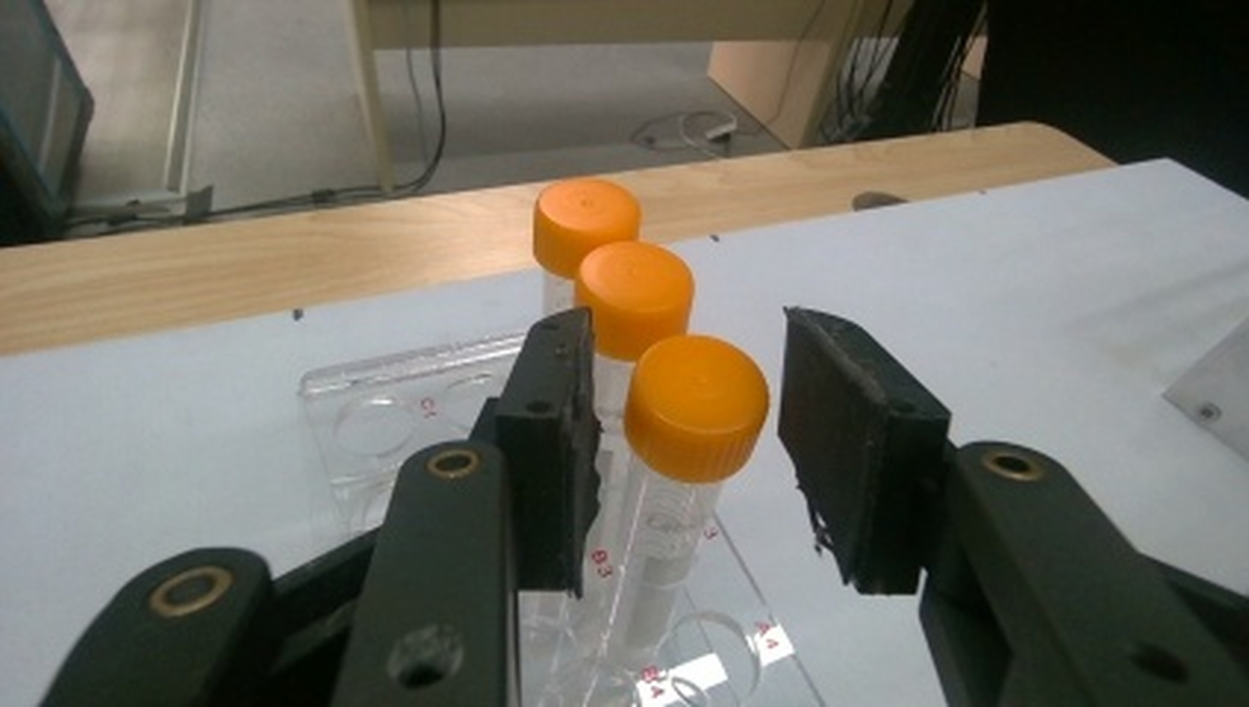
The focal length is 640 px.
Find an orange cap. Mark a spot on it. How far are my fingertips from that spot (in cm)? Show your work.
Where the fingertips would meet: pixel (682, 390), depth ~ 11.2 cm
Orange cap: pixel (696, 407), depth ~ 9.0 cm
Forward = object depth - fingertip depth = 9.0 - 11.2 = -2.2 cm
Right of the fingertips ~ 0.0 cm
Down from the fingertips ~ 0.1 cm
Total distance = sqrt(forward**2 + right**2 + down**2) = sqrt((-2.2)**2 + 0.0**2 + 0.1**2) = 2.2 cm
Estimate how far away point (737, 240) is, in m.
0.33
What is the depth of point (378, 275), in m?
0.31
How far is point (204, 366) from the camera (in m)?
0.24
